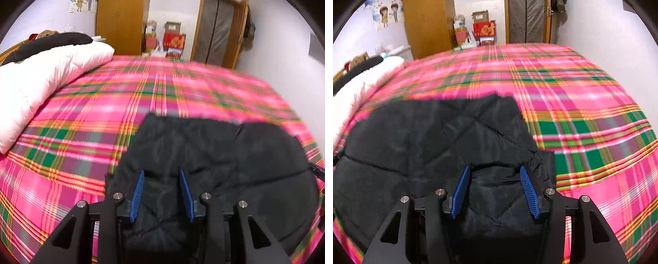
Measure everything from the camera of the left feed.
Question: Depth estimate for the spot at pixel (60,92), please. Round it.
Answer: 38 cm

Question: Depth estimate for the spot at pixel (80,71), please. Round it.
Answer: 47 cm

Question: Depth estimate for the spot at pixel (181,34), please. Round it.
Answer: 165 cm

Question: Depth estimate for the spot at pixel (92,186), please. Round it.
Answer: 18 cm

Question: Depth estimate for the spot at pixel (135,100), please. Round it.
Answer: 35 cm

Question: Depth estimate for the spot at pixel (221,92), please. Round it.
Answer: 47 cm

